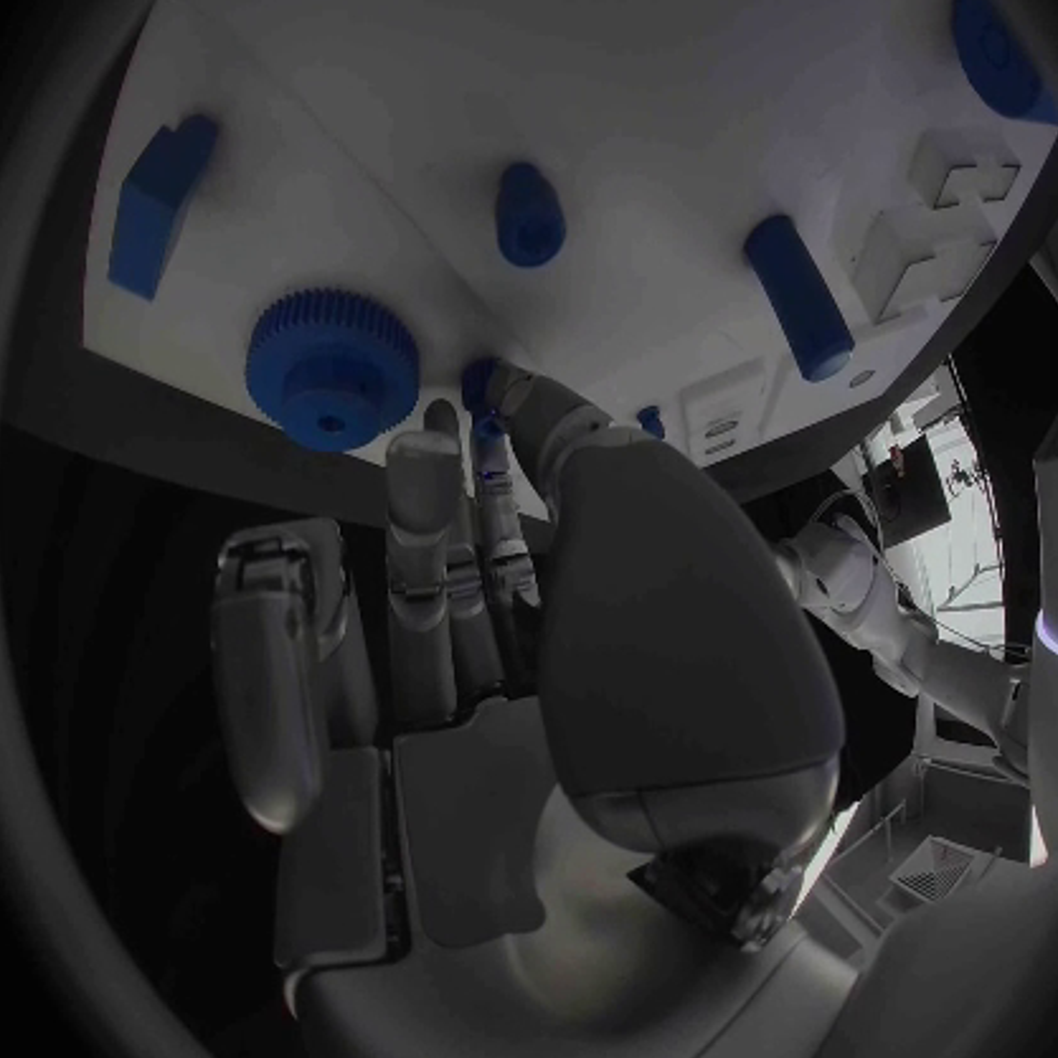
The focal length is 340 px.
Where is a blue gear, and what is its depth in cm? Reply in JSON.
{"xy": [333, 364], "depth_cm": 8.4}
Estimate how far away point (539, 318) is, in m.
0.095
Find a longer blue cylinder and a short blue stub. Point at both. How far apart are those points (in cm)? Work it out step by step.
Longer blue cylinder: pixel (800, 298), depth: about 7.0 cm
Short blue stub: pixel (526, 216), depth: about 5.3 cm
Difference in the image plane: about 6.6 cm
Depth difference = 7.0 - 5.3 = 1.7 cm
Total distance = sqrt(difference in the image plane^2 + depth difference^2) = sqrt(6.6^2 + 1.7^2) = 6.8 cm
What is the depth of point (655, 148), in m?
0.056
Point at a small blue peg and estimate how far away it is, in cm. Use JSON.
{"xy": [480, 376], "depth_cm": 12.4}
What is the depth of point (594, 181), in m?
0.062
